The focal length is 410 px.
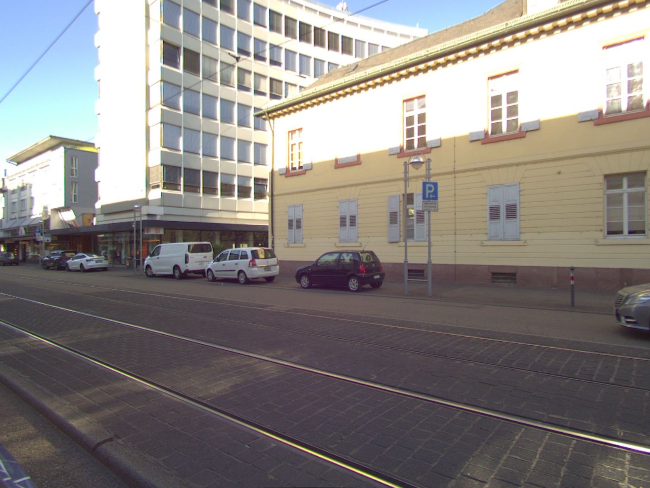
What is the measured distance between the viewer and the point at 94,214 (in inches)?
1810

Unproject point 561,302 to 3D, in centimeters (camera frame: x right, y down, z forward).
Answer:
(649, 156, 1139)

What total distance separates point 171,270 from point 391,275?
1188cm

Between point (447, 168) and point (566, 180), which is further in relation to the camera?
point (447, 168)

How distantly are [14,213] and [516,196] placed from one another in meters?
67.7

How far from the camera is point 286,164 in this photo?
72.7 ft

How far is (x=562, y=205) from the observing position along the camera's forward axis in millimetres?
13980

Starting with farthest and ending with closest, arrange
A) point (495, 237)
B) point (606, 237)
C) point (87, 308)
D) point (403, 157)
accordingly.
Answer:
point (403, 157) > point (495, 237) > point (606, 237) > point (87, 308)

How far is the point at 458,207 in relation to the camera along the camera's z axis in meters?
16.2

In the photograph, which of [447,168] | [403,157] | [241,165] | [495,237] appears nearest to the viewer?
[495,237]

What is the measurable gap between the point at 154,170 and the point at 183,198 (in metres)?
3.22

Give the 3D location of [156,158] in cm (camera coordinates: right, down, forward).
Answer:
(-1334, -652, 3152)

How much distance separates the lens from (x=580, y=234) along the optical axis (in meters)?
13.7

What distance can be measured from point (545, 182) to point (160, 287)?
1601cm

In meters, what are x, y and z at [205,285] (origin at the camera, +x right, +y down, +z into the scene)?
(-5.81, 1.95, 19.52)

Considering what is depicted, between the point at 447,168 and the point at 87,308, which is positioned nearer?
the point at 87,308

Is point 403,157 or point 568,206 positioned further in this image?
point 403,157

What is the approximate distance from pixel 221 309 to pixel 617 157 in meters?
12.8

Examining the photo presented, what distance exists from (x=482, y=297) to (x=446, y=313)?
3258 mm

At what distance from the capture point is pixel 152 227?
29.1 metres

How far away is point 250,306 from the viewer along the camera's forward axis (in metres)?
10.3

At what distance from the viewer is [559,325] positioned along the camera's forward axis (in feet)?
27.3

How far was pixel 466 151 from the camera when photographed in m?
16.0
